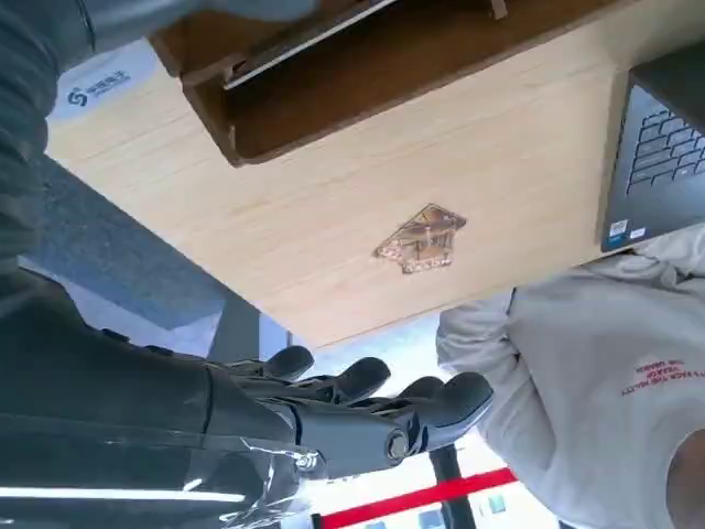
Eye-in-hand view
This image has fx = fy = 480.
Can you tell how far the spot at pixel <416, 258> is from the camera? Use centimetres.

I'd say 50.5 cm.

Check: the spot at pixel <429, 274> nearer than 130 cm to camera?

Yes

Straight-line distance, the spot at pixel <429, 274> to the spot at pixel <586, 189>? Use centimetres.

roughly 18.5 cm

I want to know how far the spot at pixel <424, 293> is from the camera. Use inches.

22.8 in or so.

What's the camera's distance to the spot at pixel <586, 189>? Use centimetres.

Looks like 44.8 cm.

